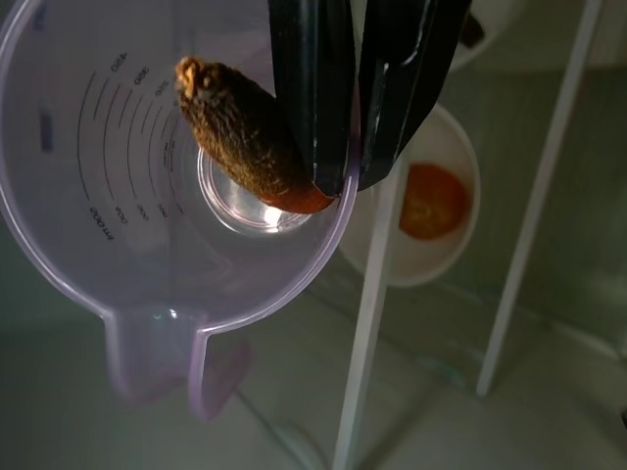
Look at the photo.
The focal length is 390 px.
1. Measure the brown-orange carrot at (240, 132) to point (285, 139), straight line. Answer in centimeters. Format: JSON
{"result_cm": 1.0}
2. Measure point (463, 221) to point (274, 434), straight line. Answer in centimeters. Format: JSON
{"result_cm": 22.2}
3. Measure point (467, 180) to point (109, 163), straight line. Answer in centimeters. Format: JSON
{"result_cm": 26.6}
4. Measure point (226, 238) to point (413, 71), straight line. Answer in centimeters. Format: JSON
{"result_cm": 11.5}
